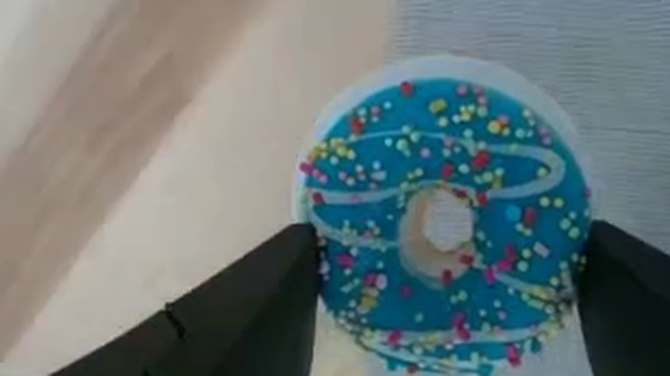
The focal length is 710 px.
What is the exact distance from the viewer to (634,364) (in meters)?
0.083

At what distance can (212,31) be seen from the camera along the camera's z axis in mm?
161

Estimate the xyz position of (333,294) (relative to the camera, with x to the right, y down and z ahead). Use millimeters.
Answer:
(0, 16, 106)

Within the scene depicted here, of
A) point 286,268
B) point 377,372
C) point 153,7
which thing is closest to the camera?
point 286,268

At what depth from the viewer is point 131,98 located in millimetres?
173

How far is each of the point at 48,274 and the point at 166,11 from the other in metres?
0.084

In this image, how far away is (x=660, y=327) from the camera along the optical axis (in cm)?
7.6

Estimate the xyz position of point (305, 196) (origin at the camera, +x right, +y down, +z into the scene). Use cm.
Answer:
(-0.4, 0.1, 10.6)

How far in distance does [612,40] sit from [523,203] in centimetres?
6.4

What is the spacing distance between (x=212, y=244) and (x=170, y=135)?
0.030 meters

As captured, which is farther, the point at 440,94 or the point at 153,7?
the point at 153,7

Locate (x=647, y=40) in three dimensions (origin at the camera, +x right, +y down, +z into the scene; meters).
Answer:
(0.065, -0.031, 0.139)

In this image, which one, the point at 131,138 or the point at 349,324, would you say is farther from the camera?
the point at 131,138

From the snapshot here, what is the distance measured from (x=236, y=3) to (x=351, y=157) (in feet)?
0.234

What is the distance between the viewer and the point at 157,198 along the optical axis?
0.182 meters

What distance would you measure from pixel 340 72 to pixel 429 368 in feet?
0.248

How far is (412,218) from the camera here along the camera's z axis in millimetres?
102

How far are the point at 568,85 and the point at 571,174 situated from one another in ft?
0.190

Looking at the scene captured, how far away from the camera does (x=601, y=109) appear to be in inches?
5.80

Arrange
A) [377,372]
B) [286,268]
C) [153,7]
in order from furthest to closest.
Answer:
[377,372] > [153,7] > [286,268]

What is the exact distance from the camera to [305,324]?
0.096 m

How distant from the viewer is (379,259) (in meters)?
0.104
